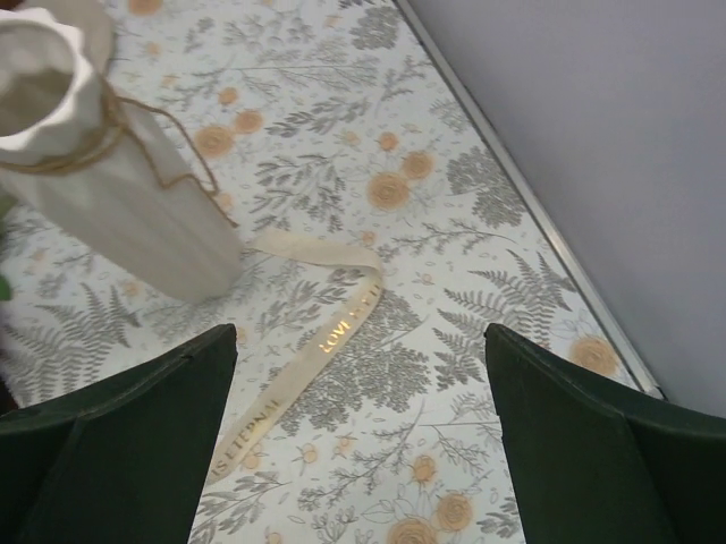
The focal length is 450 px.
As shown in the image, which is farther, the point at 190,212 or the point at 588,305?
the point at 588,305

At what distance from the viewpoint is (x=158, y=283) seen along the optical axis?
33.6 centimetres

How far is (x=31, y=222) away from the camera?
0.417 meters

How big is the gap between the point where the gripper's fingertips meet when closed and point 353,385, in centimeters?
23.9

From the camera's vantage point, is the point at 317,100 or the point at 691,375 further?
the point at 317,100

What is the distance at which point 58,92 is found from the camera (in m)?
0.214

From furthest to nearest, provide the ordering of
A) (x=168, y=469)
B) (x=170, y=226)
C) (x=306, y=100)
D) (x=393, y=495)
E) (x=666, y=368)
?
(x=306, y=100)
(x=666, y=368)
(x=393, y=495)
(x=170, y=226)
(x=168, y=469)

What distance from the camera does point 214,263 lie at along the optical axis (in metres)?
0.341

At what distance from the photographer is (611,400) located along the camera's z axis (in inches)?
3.25

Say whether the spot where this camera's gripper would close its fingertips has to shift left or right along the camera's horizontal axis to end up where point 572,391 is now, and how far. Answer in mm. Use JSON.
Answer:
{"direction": "right", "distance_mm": 43}

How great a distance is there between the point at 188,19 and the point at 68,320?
1.127 ft

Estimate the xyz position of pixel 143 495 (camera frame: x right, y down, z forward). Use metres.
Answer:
(-0.044, 0.043, 0.087)

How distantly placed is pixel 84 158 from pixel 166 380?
14.9 centimetres

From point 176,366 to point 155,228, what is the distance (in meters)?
0.180

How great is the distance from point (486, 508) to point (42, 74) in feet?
1.315

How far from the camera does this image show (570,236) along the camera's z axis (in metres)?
0.433

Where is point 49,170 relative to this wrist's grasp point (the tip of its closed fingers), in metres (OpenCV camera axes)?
(-0.136, -0.066, 0.043)

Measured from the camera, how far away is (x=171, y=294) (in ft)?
1.191

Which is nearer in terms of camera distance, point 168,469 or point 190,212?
point 168,469

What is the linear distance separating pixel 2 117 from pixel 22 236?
260 mm

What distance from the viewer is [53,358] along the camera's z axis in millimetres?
380

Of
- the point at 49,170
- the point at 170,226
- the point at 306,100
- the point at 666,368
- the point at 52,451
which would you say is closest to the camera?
the point at 52,451

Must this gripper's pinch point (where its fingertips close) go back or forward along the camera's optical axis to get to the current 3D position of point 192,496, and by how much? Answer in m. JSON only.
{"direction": "back", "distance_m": 0.037}

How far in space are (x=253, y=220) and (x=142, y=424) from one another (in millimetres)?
347

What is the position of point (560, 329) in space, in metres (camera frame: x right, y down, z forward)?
(0.175, 0.046, 0.393)

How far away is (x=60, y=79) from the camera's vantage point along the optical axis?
0.210m

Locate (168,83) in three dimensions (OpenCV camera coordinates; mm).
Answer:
(-204, -203, 463)
